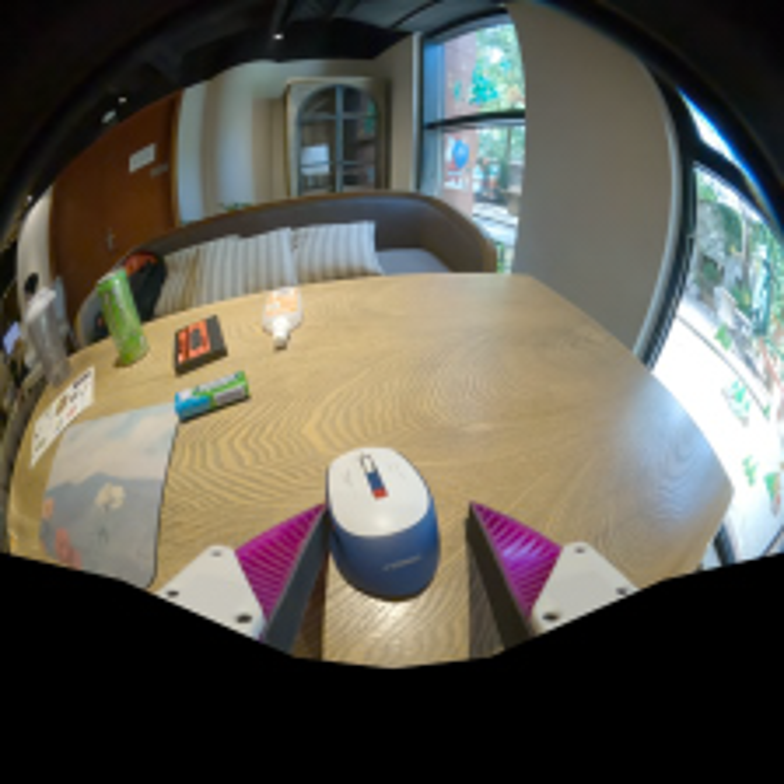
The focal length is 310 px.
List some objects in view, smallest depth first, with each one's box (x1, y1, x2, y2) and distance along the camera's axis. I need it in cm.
green and blue pack: [175, 371, 248, 420]; 27.6 cm
black and red box: [175, 315, 228, 374]; 35.2 cm
clear plastic bottle: [262, 287, 301, 350]; 39.5 cm
black backpack: [94, 259, 168, 340]; 96.6 cm
striped pillow: [192, 238, 245, 308]; 100.6 cm
striped pillow: [154, 245, 200, 318]; 102.4 cm
striped pillow: [242, 228, 298, 294]; 105.0 cm
striped pillow: [294, 220, 382, 284]; 108.5 cm
brown sofa: [77, 192, 497, 346]; 129.3 cm

